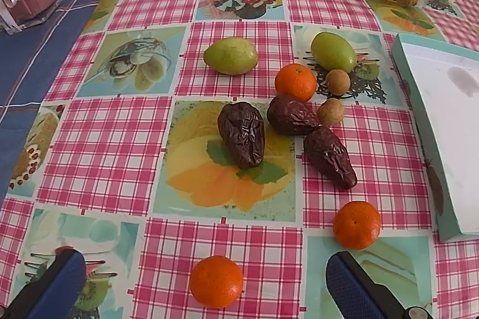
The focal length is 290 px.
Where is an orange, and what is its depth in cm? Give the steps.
Pixel: (215, 284)
Edge pixels: (191, 270), (240, 294)
Apparent span = sqrt((240 - 191)^2 + (294 - 270)^2) = 55 px
True span: about 3.5 cm
Distance from the camera = focal length * true span / apparent span = 290 * 3.5 / 55 = 18.5 cm
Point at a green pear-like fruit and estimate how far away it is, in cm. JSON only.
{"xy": [234, 54], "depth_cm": 25.6}
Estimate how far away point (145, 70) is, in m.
0.30
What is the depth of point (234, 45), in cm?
25.5
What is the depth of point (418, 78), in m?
0.25
